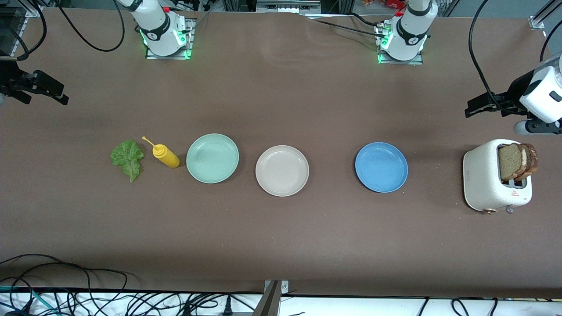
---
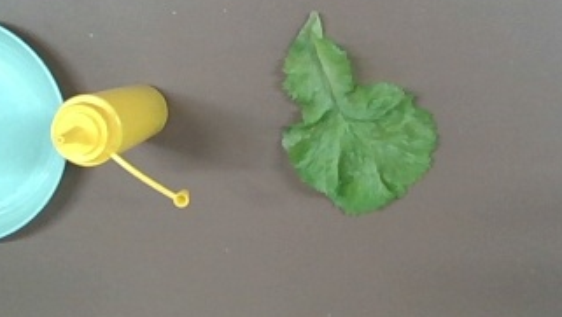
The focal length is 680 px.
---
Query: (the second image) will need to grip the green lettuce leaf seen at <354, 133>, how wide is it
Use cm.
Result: 10.1
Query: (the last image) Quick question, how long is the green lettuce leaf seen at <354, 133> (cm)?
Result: 14.4
